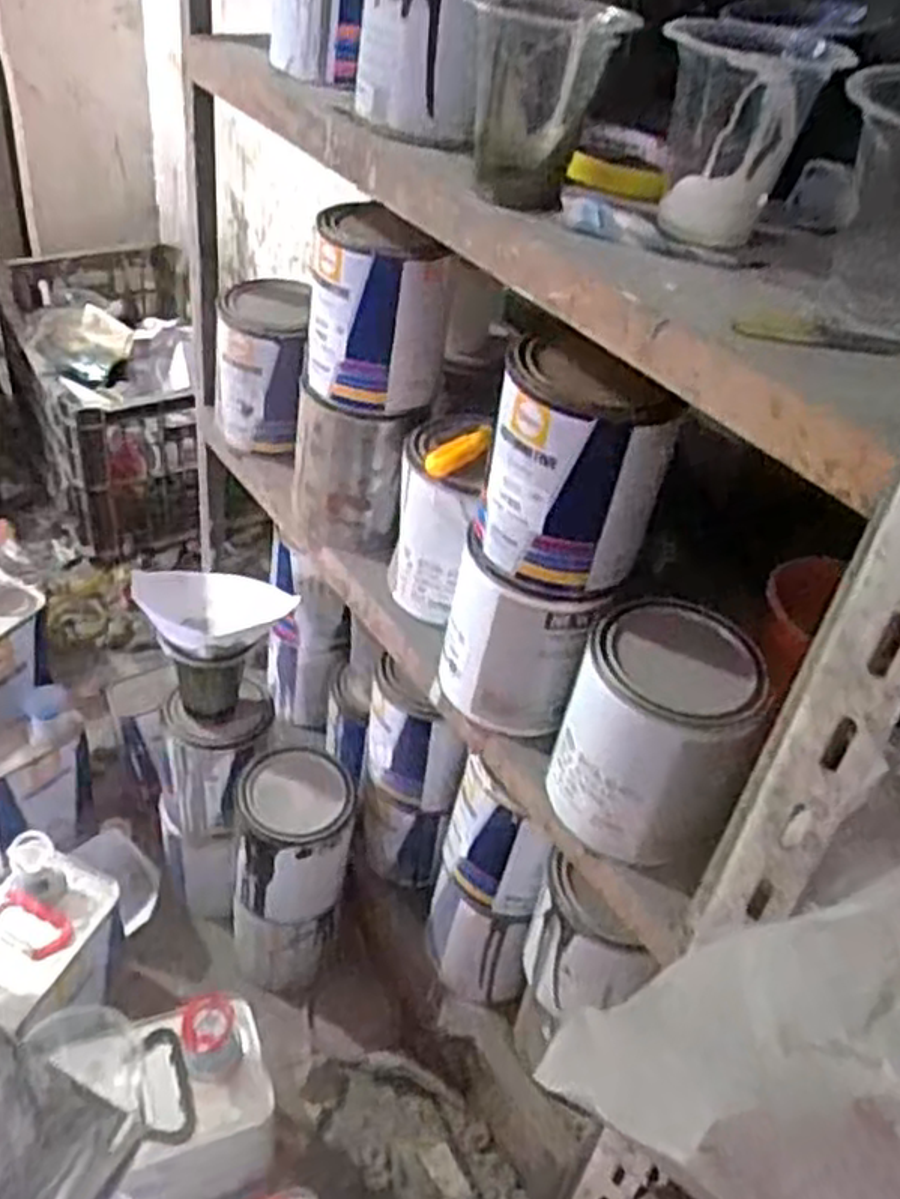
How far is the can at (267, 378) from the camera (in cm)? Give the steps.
Edge pixels: (266, 278), (248, 453)
Actual size ≈ 16.6 cm
Size in pixels = √((266 - 248)² + (453 - 278)²) = 176 px
Focal length ≈ 1010 px
Depth = focal length × actual size / size in pixels = 1010 × 16.6 / 176 = 95.3 cm
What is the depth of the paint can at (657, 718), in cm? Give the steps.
Edge pixels: (702, 609), (617, 862)
Actual size ≈ 16.6 cm
Size in pixels = √((702 - 617)² + (862 - 609)²) = 267 px
Depth = focal length × actual size / size in pixels = 1010 × 16.6 / 267 = 62.8 cm
